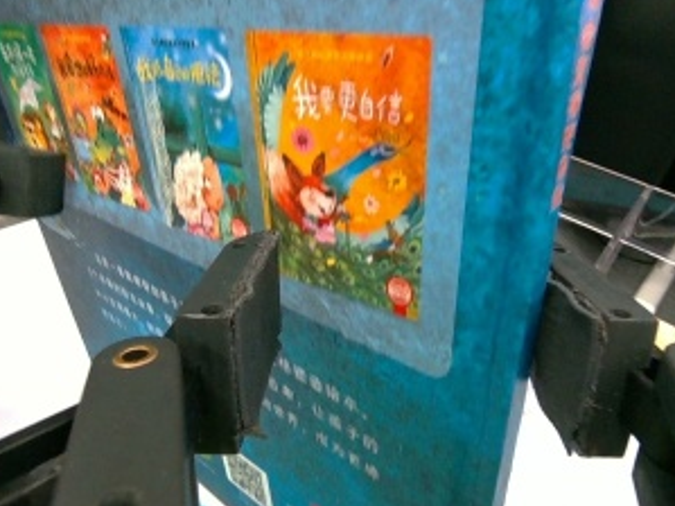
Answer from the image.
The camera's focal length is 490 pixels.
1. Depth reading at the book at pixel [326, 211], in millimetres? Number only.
91
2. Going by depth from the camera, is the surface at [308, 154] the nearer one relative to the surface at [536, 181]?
no
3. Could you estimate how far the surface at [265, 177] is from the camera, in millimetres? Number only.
105
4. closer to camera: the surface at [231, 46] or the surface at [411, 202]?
surface at [411, 202]
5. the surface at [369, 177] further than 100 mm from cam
no
